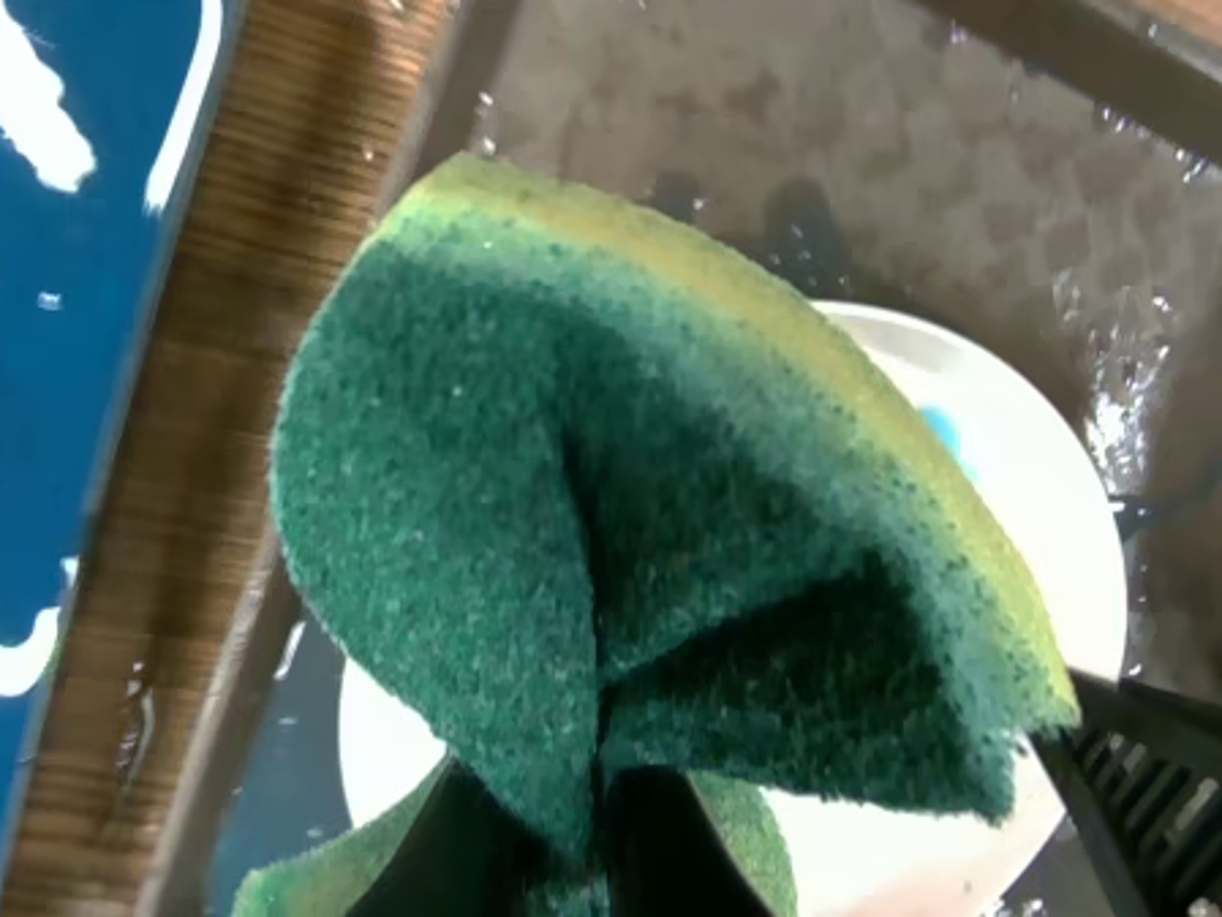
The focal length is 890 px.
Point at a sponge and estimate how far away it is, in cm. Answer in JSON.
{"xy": [651, 551], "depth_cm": 7.4}
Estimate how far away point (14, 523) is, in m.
0.180
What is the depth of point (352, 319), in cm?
7.5
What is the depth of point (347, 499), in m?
0.075
